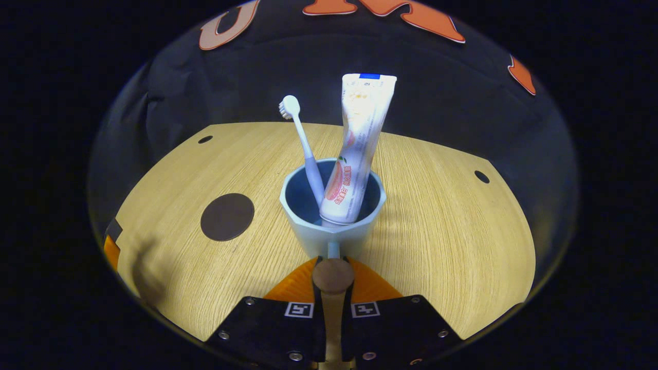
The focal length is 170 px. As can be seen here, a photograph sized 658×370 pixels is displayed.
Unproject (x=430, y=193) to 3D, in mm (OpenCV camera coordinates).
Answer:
(183, 7, 262)

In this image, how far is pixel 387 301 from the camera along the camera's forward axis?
6.4 centimetres

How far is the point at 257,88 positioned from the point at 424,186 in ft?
1.75

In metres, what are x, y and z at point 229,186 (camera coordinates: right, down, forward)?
(-0.188, -0.007, 0.262)

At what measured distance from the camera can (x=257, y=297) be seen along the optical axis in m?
0.14

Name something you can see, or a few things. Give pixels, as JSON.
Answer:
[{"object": "pale cup", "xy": [331, 234]}]

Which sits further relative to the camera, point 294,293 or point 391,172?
point 391,172

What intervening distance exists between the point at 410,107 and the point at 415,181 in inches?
9.13

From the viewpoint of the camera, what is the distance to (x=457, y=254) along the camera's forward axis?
173 mm

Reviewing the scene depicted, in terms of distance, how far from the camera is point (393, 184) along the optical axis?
0.908 feet

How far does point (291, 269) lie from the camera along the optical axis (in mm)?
170

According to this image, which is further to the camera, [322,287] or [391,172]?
[391,172]

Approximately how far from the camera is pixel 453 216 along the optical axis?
22.3 centimetres

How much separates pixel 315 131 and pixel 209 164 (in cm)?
29.1

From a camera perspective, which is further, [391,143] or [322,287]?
[391,143]

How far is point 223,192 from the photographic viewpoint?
0.25 metres

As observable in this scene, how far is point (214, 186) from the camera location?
261 mm

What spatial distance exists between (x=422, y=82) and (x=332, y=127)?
0.29m
